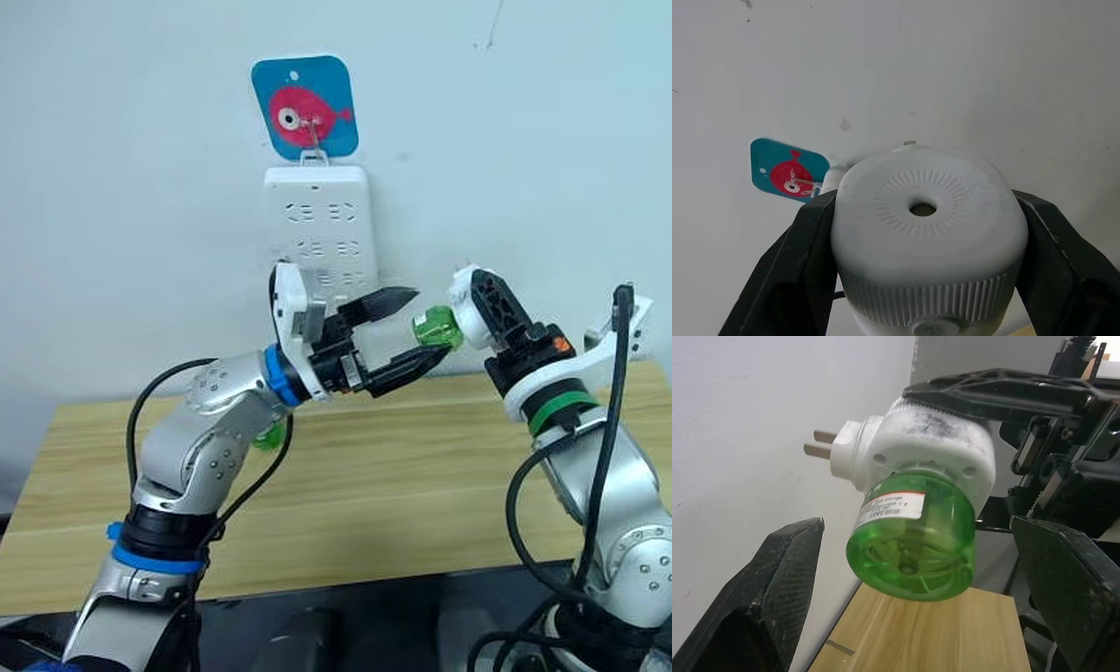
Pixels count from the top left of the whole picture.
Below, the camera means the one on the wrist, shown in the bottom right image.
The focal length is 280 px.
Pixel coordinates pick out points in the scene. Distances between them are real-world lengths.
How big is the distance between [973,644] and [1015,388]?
421 millimetres

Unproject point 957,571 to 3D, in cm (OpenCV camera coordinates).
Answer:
(2.0, 2.2, 8.8)

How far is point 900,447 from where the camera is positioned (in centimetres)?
9.1

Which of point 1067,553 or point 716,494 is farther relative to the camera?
point 716,494

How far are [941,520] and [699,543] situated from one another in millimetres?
194

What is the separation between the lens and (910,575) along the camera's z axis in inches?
3.62

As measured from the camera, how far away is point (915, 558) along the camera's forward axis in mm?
86

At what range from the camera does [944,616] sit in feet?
1.539

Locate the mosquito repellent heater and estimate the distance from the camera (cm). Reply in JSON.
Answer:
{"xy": [911, 449], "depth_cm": 9.1}

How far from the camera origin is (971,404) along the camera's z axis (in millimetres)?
95

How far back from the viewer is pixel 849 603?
0.479 metres

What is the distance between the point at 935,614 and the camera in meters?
0.473

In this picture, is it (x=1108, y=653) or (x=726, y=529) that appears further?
(x=726, y=529)

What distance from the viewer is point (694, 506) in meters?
0.188

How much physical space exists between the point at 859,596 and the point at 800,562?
446mm

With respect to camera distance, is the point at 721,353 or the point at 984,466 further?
the point at 721,353

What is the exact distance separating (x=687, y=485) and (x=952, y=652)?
391 mm

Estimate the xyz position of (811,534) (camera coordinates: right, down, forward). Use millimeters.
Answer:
(-28, 10, 90)
